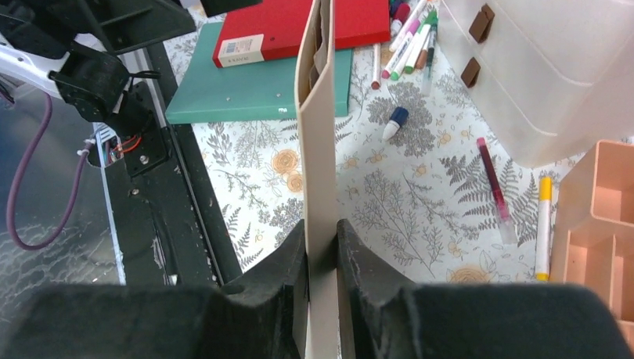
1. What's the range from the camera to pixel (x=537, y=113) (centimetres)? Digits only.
33.6
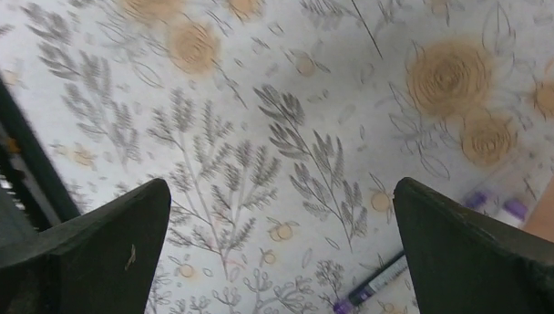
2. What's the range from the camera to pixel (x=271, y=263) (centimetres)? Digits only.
24.8
